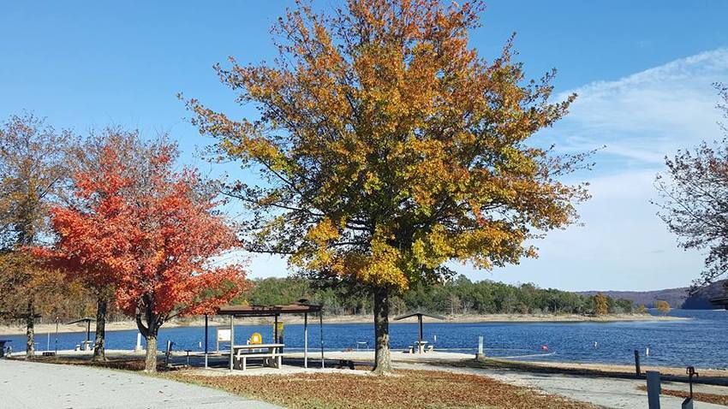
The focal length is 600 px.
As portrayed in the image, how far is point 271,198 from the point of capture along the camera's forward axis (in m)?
21.3

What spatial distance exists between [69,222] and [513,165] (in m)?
14.2

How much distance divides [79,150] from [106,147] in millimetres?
6619

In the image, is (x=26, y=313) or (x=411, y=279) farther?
(x=26, y=313)

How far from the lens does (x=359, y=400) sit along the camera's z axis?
45.9ft

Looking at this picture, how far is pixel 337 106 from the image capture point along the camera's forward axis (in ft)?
62.6

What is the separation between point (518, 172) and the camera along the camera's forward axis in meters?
19.7

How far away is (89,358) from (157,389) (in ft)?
68.3

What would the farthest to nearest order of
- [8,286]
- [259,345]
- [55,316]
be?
[55,316] → [8,286] → [259,345]

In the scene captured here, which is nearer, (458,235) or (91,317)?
(458,235)

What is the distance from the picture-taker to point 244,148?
19.8 meters

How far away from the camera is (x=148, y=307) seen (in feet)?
70.2

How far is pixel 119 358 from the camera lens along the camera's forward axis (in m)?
31.2

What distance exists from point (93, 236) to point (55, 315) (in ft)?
58.1

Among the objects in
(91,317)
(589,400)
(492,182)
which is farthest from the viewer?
(91,317)

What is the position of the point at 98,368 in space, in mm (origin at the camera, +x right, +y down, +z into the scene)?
(-8942, 5515, 20188)

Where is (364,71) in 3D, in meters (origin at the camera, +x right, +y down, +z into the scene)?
(0.01, -4.29, 19.34)

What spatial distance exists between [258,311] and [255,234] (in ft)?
12.6

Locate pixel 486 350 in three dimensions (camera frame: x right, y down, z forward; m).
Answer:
(9.98, 11.94, 49.09)

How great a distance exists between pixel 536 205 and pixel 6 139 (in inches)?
1029

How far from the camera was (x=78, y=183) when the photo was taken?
20.2 m

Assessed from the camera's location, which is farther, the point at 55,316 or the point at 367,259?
the point at 55,316

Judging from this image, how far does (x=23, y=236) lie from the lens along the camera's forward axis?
3048 cm
